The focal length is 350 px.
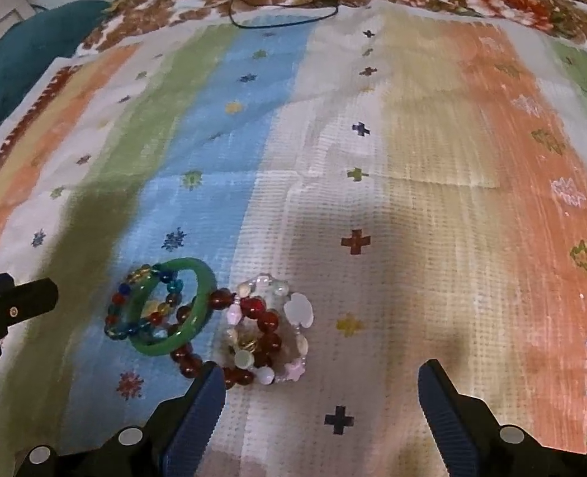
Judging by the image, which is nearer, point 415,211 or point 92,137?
point 415,211

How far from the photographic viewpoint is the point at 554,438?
13.5cm

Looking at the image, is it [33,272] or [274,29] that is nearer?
[33,272]

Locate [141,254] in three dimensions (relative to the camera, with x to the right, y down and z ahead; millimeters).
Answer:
(-124, 10, 262)

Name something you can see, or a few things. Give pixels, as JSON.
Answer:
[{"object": "green bangle", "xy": [173, 303]}, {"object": "multicoloured bead bracelet", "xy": [135, 311]}, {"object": "dark red bead bracelet", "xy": [227, 343]}]

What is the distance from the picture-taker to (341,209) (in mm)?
247

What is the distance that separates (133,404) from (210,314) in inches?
3.27

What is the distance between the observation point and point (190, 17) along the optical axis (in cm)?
57.5

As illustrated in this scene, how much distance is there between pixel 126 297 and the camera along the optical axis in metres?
0.241

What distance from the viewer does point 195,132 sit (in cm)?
33.8

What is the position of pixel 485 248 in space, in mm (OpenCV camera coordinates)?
(132, 4, 212)

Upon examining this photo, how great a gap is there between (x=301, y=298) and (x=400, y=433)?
10.1 cm

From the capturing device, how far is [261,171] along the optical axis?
28.2 cm

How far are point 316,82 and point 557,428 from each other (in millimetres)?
381

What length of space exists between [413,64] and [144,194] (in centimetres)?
32.9

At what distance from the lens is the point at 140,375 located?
20.4cm

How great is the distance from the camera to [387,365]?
0.593 ft

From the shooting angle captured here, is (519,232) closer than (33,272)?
Yes
